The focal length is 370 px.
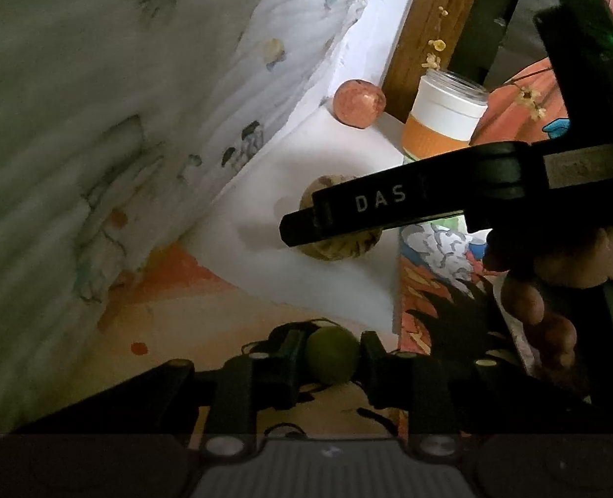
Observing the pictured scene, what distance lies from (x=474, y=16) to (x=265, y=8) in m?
0.60

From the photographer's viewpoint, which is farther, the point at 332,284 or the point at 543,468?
the point at 332,284

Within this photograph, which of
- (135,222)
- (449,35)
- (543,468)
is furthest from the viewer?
(449,35)

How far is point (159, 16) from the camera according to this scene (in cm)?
7.2

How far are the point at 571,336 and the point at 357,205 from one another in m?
0.11

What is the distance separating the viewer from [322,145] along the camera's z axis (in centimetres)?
36.6

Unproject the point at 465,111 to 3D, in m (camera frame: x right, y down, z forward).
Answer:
(0.174, -0.154, 0.356)

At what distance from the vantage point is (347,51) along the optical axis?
0.45 m

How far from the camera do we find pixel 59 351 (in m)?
0.09

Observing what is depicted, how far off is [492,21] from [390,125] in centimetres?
35.6

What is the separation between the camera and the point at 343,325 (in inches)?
7.60

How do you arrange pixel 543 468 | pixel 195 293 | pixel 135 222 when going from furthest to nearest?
pixel 195 293 > pixel 135 222 > pixel 543 468

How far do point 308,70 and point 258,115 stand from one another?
0.06 metres

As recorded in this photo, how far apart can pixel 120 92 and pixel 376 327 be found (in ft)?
0.56

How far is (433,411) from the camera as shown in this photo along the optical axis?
0.07 m

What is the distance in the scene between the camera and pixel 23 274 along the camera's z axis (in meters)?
0.06

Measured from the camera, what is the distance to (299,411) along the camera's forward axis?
0.15 m

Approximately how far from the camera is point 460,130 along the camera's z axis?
37.3 cm

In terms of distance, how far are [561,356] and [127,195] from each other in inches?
7.06

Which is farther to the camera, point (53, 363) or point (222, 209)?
point (222, 209)

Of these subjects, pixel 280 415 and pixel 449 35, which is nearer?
pixel 280 415

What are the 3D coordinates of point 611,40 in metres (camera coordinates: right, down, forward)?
(0.098, -0.069, 0.072)

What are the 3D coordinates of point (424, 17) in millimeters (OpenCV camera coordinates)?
(150, -307, 394)
